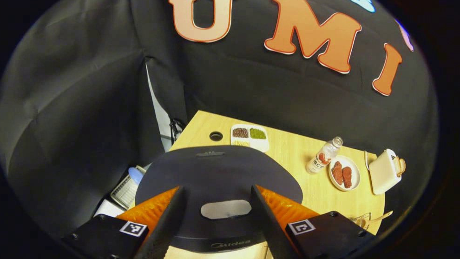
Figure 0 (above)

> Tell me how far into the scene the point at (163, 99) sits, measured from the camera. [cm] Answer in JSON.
{"answer_cm": 95.3}
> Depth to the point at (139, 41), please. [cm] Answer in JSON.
{"answer_cm": 57.9}
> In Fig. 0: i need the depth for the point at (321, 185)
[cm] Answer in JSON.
{"answer_cm": 48.0}
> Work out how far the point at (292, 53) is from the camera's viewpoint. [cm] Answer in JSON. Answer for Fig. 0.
{"answer_cm": 46.6}
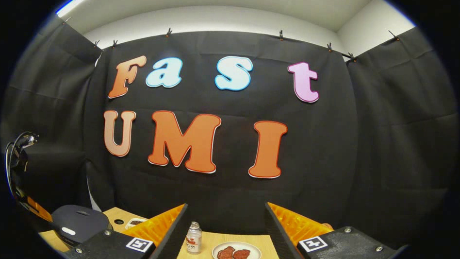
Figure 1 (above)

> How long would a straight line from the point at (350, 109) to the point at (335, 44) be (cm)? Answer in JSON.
{"answer_cm": 77.5}
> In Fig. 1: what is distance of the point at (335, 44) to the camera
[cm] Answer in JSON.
{"answer_cm": 95.3}
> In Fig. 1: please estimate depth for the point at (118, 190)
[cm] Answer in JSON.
{"answer_cm": 70.0}
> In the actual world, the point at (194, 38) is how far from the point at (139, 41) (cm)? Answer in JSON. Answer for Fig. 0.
{"answer_cm": 36.7}
